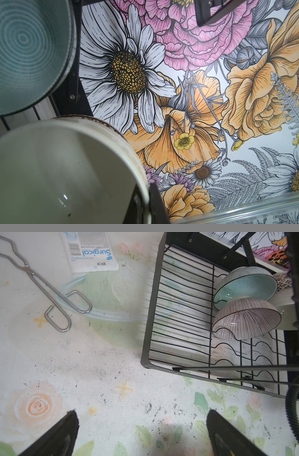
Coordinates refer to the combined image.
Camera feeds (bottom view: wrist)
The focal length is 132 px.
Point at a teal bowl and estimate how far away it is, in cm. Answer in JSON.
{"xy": [244, 285], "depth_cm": 30.6}
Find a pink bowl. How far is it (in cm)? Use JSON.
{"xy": [244, 318], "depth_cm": 30.2}
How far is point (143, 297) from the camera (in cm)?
29.4
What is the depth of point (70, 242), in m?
0.263
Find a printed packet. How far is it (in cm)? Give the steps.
Location: (92, 251)
Edge pixels: (65, 252), (111, 249)
Size in pixels = √((111 − 65)² + (252 − 249)²) = 46 px
Real size ≈ 9.2 cm
Distance = focal length × real size ÷ size in pixels = 132 × 9.2 ÷ 46 = 26.4 cm
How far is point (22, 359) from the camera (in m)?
0.213
